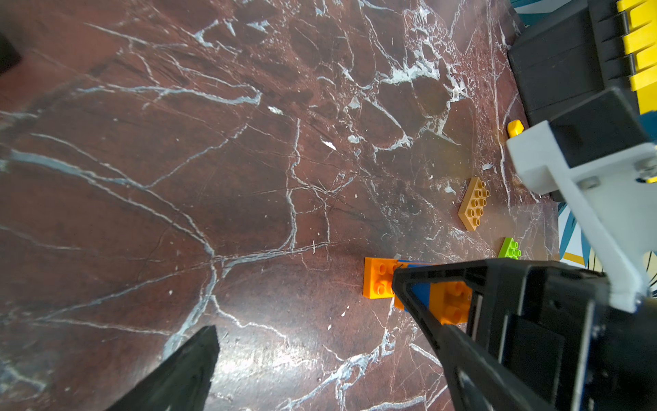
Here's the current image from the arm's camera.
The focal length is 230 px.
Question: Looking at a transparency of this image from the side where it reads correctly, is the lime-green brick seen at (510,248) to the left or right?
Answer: Right

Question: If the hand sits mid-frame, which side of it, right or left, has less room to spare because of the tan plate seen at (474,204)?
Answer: Right

